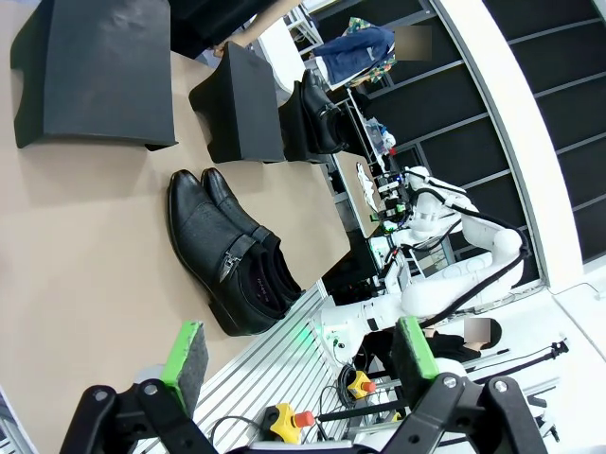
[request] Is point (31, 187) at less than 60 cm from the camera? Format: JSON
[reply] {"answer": true}
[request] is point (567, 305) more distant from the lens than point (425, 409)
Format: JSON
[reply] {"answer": true}
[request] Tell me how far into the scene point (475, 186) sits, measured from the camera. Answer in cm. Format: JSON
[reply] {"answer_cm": 449.6}
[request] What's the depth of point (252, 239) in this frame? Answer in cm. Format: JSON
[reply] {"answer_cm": 49.6}
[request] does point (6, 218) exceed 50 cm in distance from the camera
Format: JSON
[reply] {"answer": false}
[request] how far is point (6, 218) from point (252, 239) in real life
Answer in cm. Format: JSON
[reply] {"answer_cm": 33.3}
